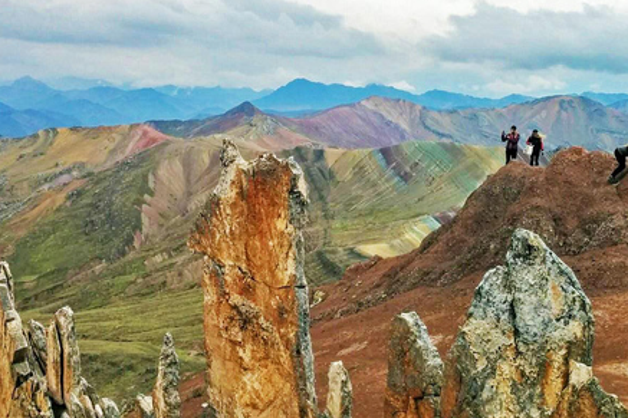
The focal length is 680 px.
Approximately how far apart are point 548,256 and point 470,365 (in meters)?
2.54

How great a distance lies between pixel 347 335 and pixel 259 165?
25888 millimetres

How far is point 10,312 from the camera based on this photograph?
2179 centimetres

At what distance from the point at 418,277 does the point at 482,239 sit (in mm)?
5239

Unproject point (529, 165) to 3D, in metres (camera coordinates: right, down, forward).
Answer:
(14.94, -2.97, 45.90)

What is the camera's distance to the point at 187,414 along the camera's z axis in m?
36.3

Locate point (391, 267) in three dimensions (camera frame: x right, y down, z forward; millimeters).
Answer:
(6085, 4554, 52686)

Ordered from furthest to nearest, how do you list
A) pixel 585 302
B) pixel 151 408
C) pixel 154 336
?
pixel 154 336 → pixel 151 408 → pixel 585 302

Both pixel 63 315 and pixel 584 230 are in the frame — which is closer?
pixel 63 315

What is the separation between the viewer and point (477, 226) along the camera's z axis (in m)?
45.3

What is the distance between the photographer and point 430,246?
49978 mm

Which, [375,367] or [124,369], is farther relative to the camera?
[124,369]

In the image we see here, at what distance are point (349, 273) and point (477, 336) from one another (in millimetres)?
48600

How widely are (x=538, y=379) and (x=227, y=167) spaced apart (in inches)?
360

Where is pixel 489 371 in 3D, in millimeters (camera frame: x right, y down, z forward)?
(3193, 2941, 12275)

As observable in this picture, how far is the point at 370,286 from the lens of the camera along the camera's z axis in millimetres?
51477

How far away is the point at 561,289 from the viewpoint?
1257 centimetres

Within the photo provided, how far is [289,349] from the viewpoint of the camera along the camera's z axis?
1638 centimetres

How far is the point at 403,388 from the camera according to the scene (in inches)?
583

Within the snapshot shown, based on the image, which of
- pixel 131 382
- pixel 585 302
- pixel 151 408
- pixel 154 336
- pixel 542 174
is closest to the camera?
pixel 585 302

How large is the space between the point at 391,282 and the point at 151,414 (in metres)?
30.2

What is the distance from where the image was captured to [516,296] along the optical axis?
12638 millimetres

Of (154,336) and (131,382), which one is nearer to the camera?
(131,382)
